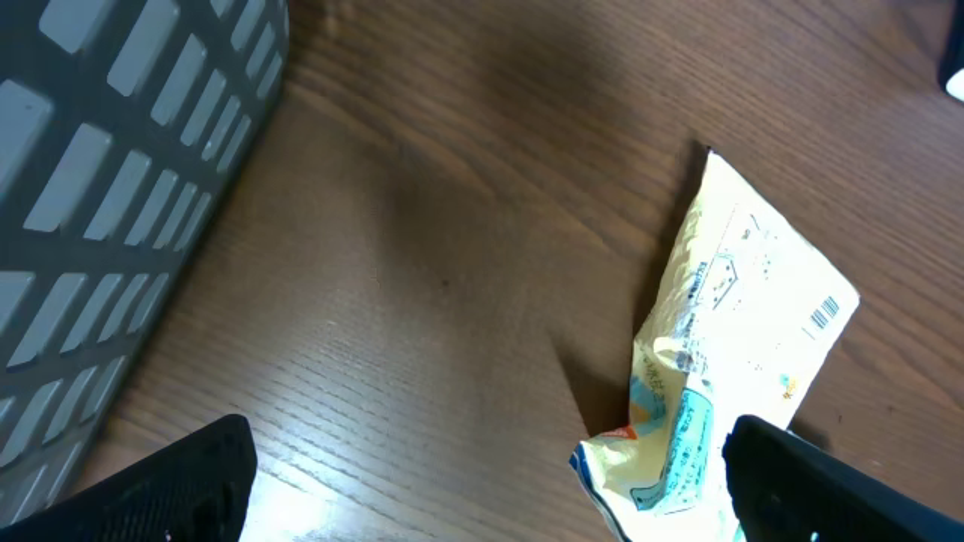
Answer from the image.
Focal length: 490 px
<question>Would a small leftward step of the gripper, as seen by the wrist camera, shrink its side-to-side gap to the printed barcode @ (824, 315)?</question>
<answer>no</answer>
<question>Panning which way, left or right, would be sensible if you want the bag @ (738, 318) centred in the shot?</question>
<answer>right</answer>
<question>The bag @ (738, 318) lands on which side, right or left, if the image is flipped top-to-bottom?</question>
<answer>right</answer>
